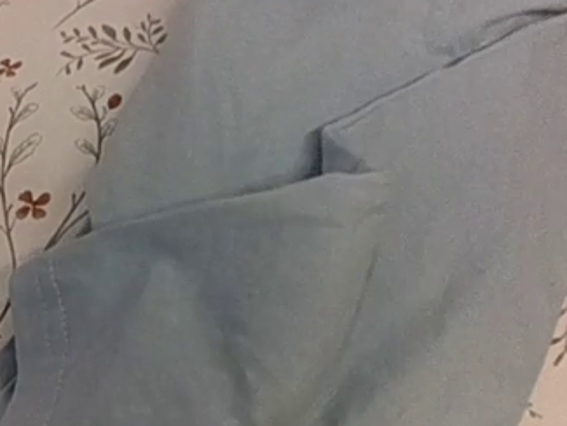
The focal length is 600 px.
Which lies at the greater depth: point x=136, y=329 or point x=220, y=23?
Point x=220, y=23 sits farther back.
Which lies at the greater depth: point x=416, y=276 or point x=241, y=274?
Point x=416, y=276 sits farther back.
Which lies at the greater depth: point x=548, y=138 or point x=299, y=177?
Point x=548, y=138 sits farther back.
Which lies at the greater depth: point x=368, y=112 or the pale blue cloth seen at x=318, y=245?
Point x=368, y=112 sits farther back.
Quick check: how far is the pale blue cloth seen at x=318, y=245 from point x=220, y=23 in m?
I get 0.100 m.
